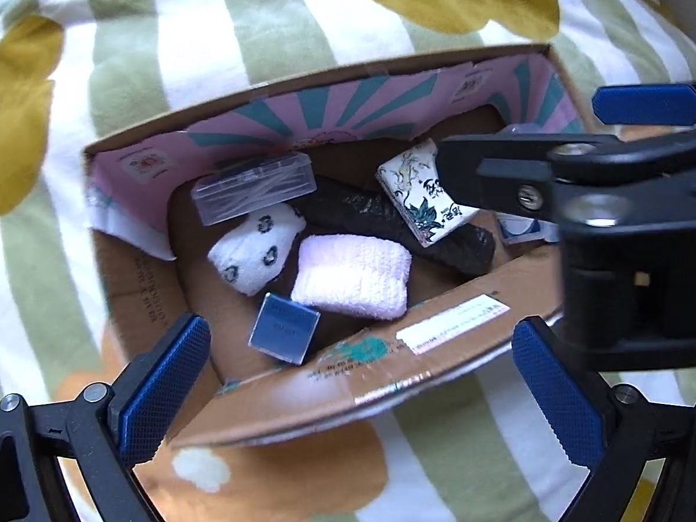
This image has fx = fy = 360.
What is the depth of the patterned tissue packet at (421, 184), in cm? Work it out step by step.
Actual size ≈ 6.5 cm
Edges: (401, 153), (451, 231)
Size in pixels = √((451 - 401)² + (231 - 153)²) = 93 px
Depth = focal length × actual size / size in pixels = 360 × 6.5 / 93 = 25.2 cm
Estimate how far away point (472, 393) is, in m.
0.272
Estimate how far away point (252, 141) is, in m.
0.221
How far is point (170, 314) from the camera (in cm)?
21.8
